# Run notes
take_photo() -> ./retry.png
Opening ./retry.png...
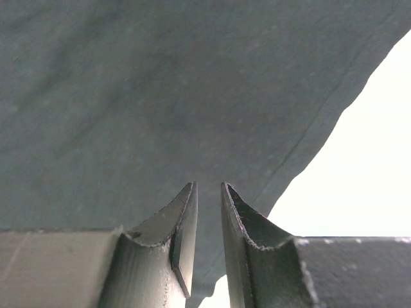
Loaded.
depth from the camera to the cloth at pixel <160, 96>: 0.16 metres
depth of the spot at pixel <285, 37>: 0.15 metres
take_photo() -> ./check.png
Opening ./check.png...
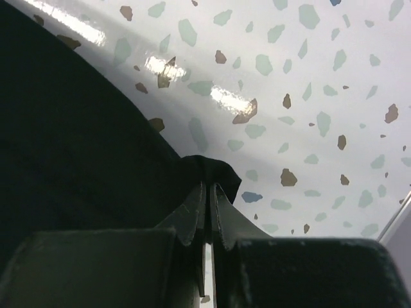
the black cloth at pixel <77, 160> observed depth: 0.20 metres
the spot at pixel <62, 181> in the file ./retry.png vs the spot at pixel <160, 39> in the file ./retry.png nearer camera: the spot at pixel <160, 39> in the file ./retry.png
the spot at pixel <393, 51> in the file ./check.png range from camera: 0.21 metres
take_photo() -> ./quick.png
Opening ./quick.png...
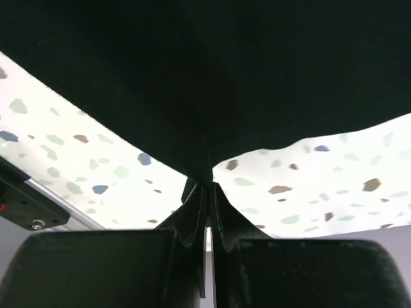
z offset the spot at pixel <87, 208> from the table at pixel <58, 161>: 0.06 metres
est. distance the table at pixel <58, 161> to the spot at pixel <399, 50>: 0.27 metres
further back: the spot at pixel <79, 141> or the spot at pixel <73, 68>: the spot at pixel <79, 141>
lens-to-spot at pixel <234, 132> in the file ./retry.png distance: 0.18 metres
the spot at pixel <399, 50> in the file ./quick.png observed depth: 0.14 metres
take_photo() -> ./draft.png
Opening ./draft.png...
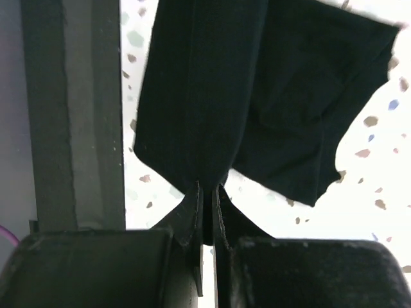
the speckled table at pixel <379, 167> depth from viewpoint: 0.32 metres
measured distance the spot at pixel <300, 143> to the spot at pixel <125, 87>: 0.22 metres
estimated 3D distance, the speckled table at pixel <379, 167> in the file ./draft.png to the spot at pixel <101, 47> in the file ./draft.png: 0.37 metres
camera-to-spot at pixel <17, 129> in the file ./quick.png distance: 0.20 metres
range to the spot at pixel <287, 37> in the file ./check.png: 0.20 metres
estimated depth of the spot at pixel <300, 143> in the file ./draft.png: 0.30 metres
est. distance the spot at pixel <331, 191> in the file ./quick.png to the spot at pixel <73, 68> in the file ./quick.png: 0.23 metres
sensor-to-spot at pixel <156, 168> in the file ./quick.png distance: 0.23 metres
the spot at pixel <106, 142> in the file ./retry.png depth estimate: 0.18 metres
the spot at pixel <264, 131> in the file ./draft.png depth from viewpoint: 0.30 metres
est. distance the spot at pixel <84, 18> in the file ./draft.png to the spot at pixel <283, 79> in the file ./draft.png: 0.24 metres
